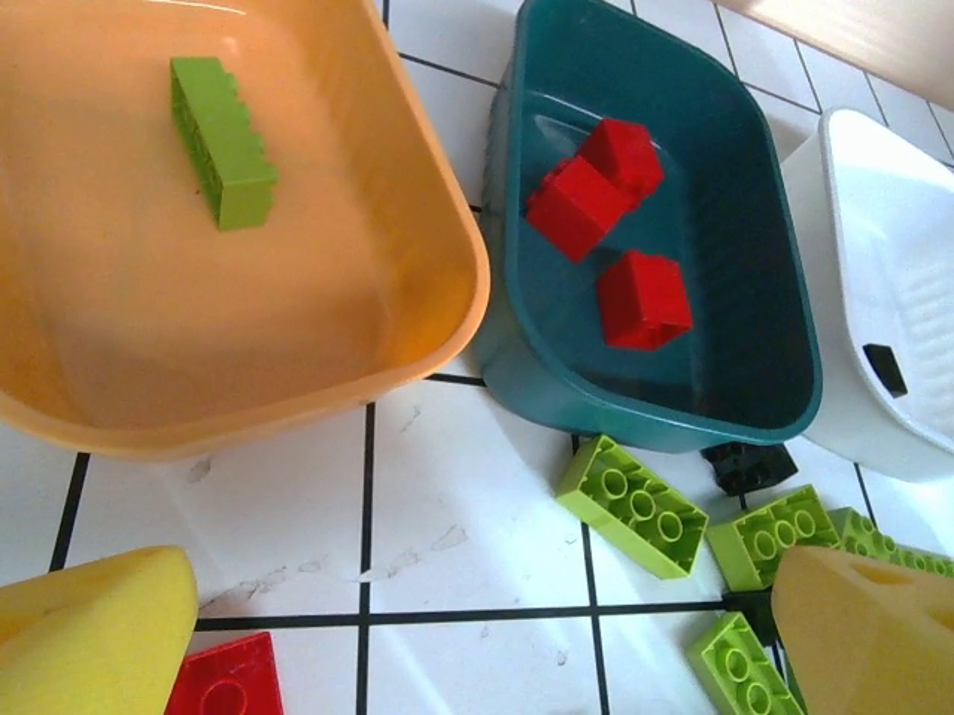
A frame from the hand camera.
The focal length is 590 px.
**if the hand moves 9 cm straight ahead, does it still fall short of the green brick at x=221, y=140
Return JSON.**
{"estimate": true}

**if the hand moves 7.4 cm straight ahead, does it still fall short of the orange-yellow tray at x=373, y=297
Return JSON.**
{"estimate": true}

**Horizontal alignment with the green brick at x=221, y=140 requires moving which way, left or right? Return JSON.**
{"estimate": "left"}

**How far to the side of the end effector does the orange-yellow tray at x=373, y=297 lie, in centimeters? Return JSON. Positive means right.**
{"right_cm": -4.8}

